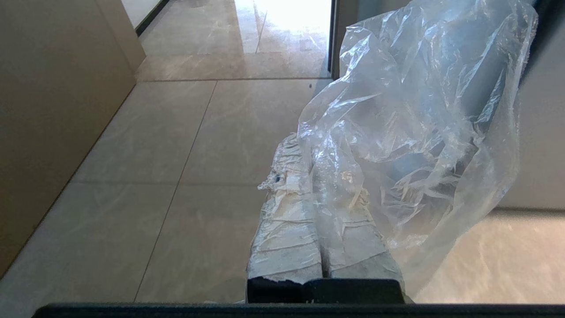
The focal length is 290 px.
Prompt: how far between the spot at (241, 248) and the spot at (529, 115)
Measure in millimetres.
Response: They're about 727 millimetres apart.

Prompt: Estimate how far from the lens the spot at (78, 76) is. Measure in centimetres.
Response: 102.4 centimetres, roughly.

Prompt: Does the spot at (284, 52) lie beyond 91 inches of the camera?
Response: no

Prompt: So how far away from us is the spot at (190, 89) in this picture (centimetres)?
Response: 130.9 centimetres, roughly.

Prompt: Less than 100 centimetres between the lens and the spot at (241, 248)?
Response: yes

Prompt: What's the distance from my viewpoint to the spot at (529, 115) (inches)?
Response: The spot at (529, 115) sits about 22.2 inches away.

